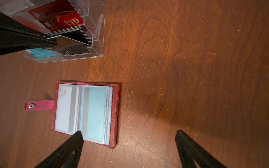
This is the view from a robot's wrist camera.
With respect to the fingers, the teal card located at column 37, row 55 is located on the left.
The lateral move that lines the hand up with the black card located at column 75, row 50 is 0.103 m left.
The gripper is lined up with the red card located at column 58, row 17 once it moves 0.118 m left and 0.107 m up.
Along the camera's viewing axis, the black card located at column 75, row 50 is 0.187 m out.
Judging by the wrist camera, the tool tip reaches alignment with the teal card located at column 37, row 55 by moving up.
To be aimed dead at the black card located at column 75, row 50, I should move in my camera view up.
